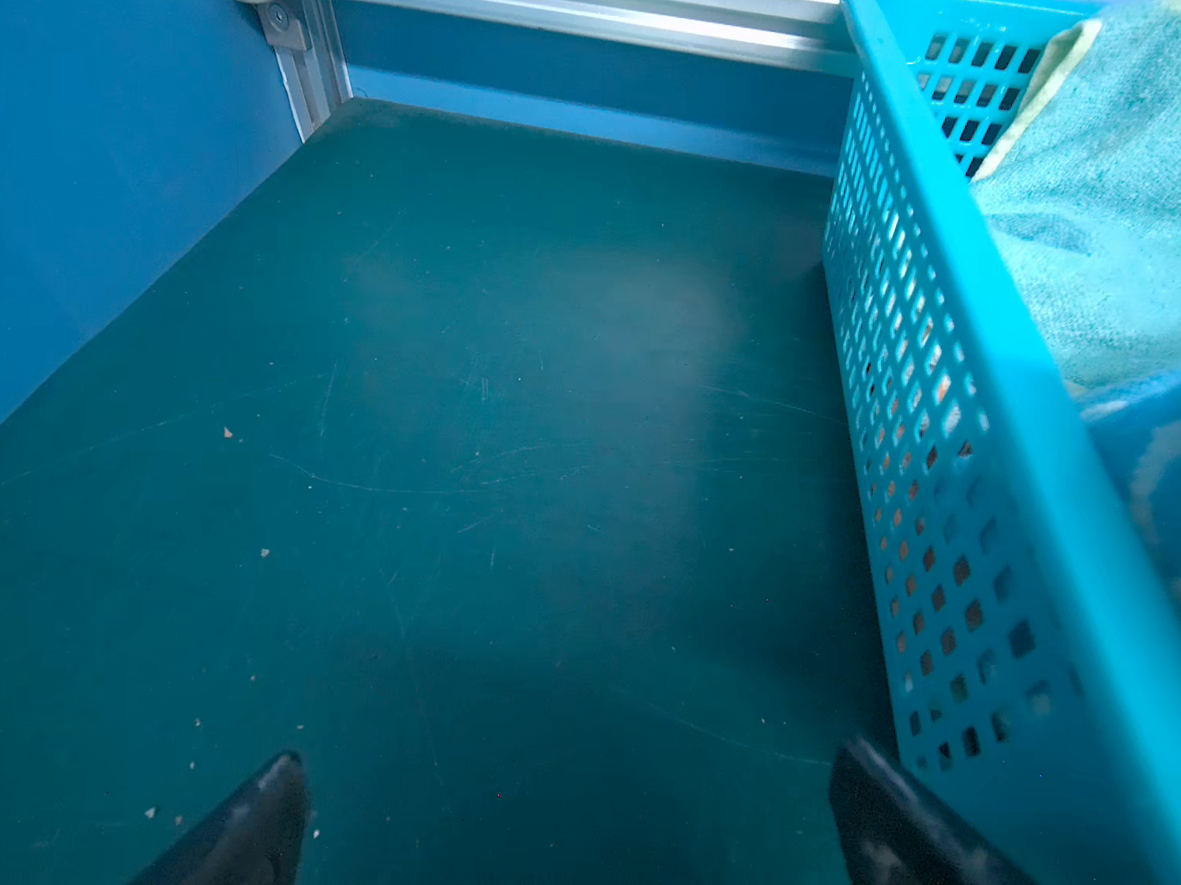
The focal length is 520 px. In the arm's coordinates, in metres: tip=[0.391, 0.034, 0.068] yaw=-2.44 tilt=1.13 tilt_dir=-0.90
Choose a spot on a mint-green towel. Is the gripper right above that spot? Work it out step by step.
Mint-green towel: at (1158, 243)
Going straight down, the gripper lands at: (545, 810)
Gap right in the image ≈ 0.250 m
Gap up in the image ≈ 0.183 m
Image right, in the arm's axes = (cos(yaw), sin(yaw)) = (cos(-2.44), sin(-2.44)) = (-0.764, -0.645)
Image up, in the arm's axes = (-sin(yaw), cos(yaw)) = (0.645, -0.764)
Move = gap right * image right + gap up * image up = 0.250 * (-0.764, -0.645) + 0.183 * (0.645, -0.764) = (-0.073, -0.301) m
Target = tip + move = (0.391, 0.034) + (-0.073, -0.301) = (0.318, -0.267) m
Length of the move = sqrt((-0.073)^2 + (-0.301)^2) = 0.310 m
Lined up (within 0.02 m)? 0.310 >= 0.02, so no
